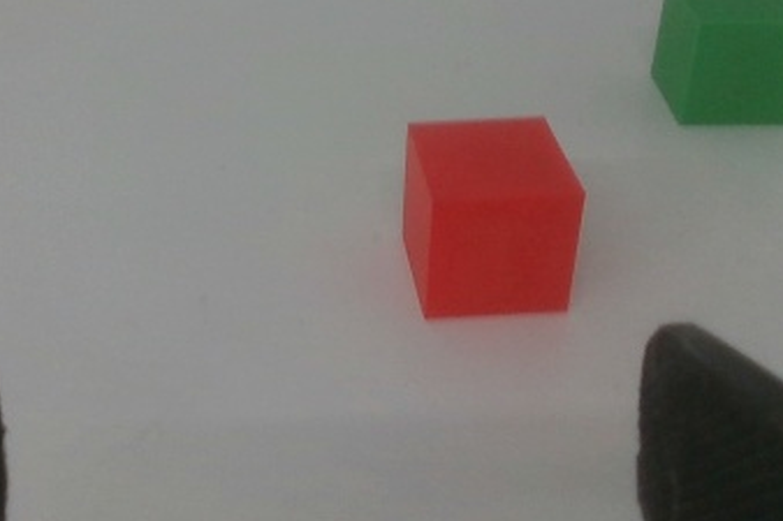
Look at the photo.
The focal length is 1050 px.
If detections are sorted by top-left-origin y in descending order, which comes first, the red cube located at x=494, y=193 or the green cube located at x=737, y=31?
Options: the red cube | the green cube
the red cube
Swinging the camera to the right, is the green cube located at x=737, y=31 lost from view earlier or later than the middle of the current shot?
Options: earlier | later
later
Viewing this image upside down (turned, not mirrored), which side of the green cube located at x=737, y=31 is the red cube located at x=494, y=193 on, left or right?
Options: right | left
right
